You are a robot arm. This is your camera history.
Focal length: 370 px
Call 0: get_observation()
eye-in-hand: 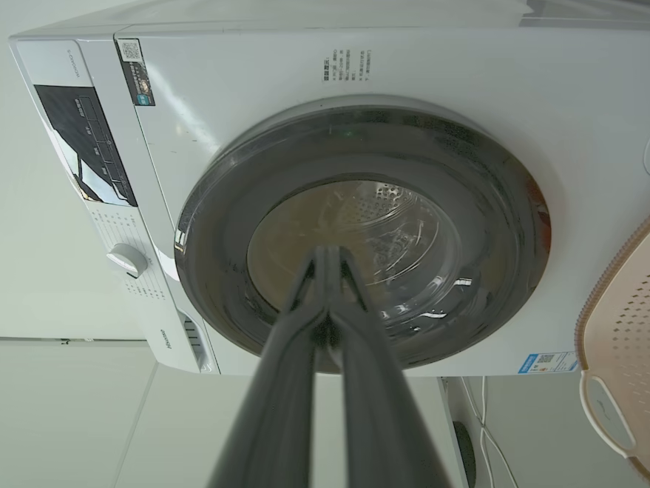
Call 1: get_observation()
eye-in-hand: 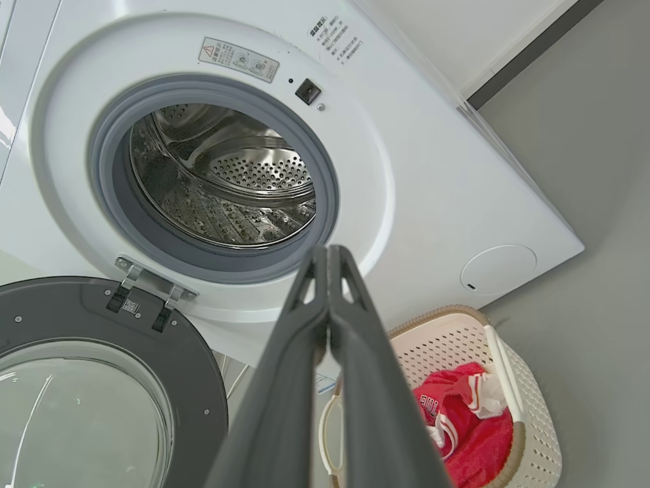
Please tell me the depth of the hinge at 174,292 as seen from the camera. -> 62.3 cm.
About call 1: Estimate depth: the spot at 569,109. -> 73.7 cm.
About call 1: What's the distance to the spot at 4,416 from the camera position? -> 44.7 cm.
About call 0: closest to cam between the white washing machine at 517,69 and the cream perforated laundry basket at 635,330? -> The white washing machine.
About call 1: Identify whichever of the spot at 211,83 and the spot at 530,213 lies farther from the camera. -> The spot at 530,213.
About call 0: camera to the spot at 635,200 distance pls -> 46.4 cm.
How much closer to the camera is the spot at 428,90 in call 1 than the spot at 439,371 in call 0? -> 32.8 cm.
